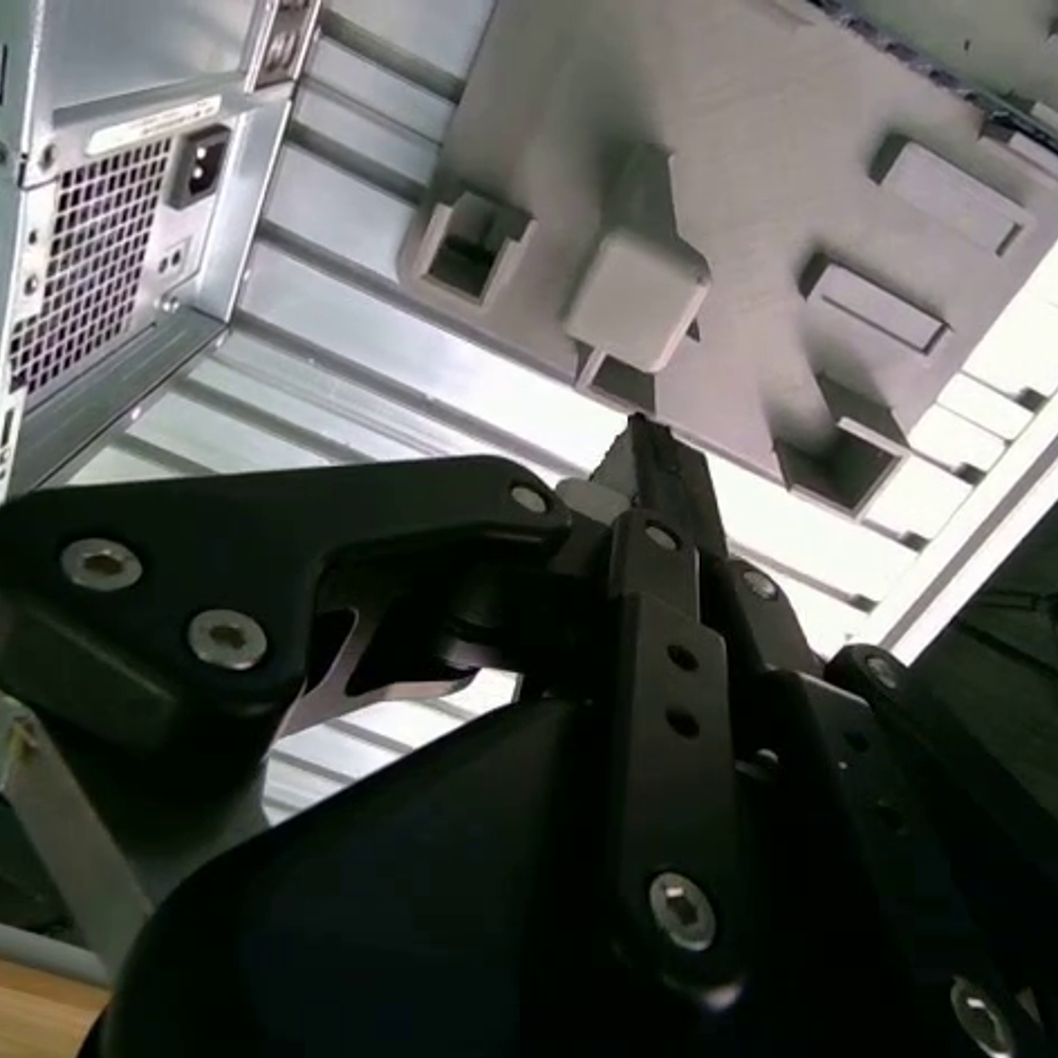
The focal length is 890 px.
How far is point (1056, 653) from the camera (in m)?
1.367
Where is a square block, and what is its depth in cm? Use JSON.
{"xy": [637, 294], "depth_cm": 20.5}
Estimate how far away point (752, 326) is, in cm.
35.0
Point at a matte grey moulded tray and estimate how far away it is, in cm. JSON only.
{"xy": [772, 93], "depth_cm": 30.6}
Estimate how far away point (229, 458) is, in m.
0.399
